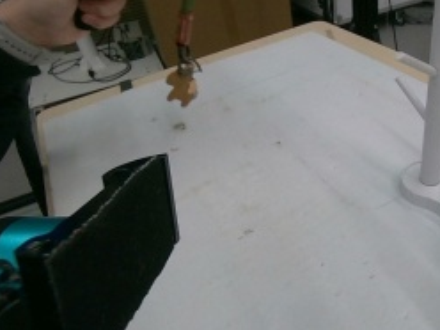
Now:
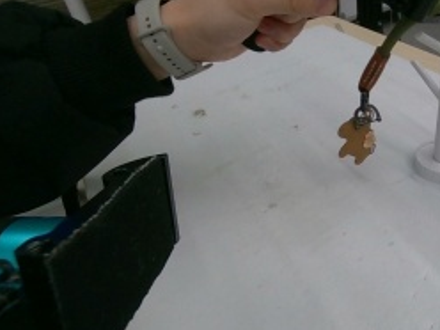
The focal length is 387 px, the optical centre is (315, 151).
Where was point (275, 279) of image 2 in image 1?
[246, 317]
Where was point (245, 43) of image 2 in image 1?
moved
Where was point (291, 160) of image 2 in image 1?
[271, 180]
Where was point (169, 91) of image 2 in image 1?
moved
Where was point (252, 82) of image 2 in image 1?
[236, 93]
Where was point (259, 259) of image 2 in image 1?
[230, 294]
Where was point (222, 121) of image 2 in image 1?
[202, 136]
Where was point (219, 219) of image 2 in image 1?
[191, 246]
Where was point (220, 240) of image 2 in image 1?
[191, 270]
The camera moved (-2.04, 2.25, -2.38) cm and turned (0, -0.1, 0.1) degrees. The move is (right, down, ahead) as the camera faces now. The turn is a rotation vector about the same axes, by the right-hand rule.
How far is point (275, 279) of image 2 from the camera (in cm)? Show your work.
In image 1: (246, 317)
Lens distortion: small
Corrected for the turn = (246, 317) rotated by (0, 0.1, -0.1) degrees = (247, 317)
Shift in y = 317 − 279 = 38 px
Pixels from centre = 317 − 151 = 166 px
Depth = (focal length × move down − pixels from centre × move ahead) ÷ shift = (387 × 2.25 − 166 × (-2.38)) ÷ 38 = (870.75 − (-395.08)) ÷ 38 = 1265.83 ÷ 38 = 33.3 cm
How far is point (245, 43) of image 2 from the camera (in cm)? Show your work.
In image 1: it moved, so can't triangulate
Depth by eye ≈ 30.2 cm
